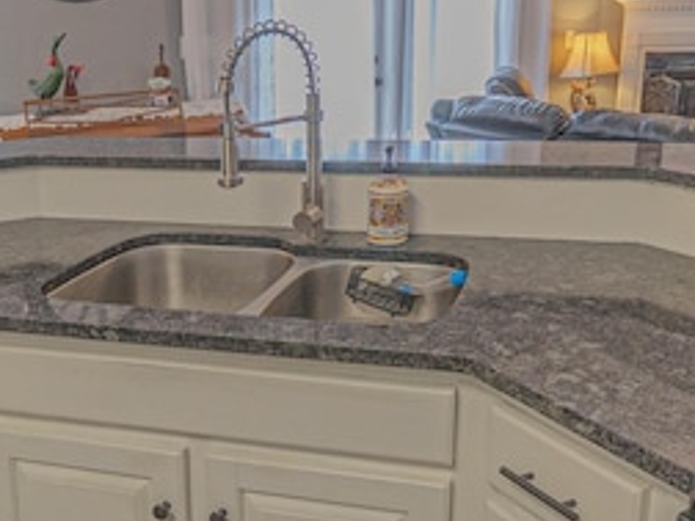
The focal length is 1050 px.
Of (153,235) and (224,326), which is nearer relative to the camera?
(224,326)

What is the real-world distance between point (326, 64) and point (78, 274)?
4160mm

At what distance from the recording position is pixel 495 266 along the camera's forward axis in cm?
208

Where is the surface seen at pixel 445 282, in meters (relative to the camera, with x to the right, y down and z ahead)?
(0.19, 0.05, 2.08)

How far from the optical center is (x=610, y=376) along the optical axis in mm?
1462

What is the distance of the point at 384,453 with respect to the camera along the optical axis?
1.66m

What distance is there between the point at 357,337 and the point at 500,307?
295 millimetres

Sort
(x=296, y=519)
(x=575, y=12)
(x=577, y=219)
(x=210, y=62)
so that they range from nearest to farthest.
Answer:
(x=296, y=519), (x=577, y=219), (x=210, y=62), (x=575, y=12)

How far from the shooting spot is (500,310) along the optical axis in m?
1.79

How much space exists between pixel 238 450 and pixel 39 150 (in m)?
1.13

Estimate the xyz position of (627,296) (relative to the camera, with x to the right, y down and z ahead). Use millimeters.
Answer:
(505, 65, 1867)

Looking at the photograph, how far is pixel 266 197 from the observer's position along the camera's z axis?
7.98 ft

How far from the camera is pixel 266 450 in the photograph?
1.73m

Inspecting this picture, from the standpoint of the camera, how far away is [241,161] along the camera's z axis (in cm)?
246

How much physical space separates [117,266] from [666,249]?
1.16 metres

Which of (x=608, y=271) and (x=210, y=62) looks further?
(x=210, y=62)

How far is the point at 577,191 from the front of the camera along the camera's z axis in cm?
225

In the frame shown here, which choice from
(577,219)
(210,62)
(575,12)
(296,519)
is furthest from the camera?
(575,12)

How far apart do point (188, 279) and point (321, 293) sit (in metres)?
0.33

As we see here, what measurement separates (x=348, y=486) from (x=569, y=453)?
43 cm

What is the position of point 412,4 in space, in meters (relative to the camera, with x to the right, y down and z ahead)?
(0.38, -1.45, 6.20)

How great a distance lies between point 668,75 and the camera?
21.9 ft

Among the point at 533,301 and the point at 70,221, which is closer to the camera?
the point at 533,301
